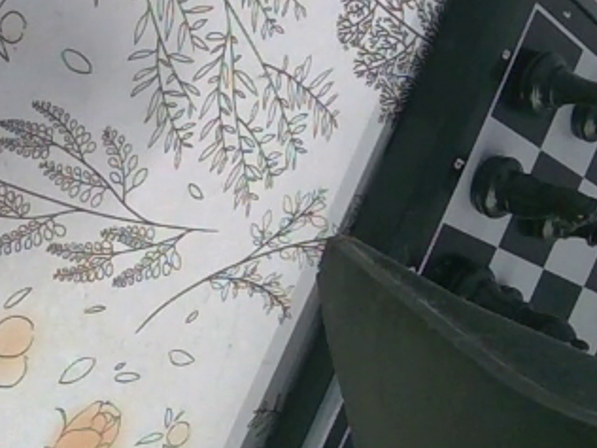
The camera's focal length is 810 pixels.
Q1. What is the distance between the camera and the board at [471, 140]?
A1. It's 23.5 cm away.

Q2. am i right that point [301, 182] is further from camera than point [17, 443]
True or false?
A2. True.

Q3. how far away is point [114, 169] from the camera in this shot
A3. About 17.5 cm from the camera.

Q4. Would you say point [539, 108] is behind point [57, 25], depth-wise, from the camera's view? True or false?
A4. True.

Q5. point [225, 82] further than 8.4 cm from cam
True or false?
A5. True.

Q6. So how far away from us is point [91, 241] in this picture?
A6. Its depth is about 17.7 cm.

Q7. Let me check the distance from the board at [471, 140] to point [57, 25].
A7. 12.5 cm

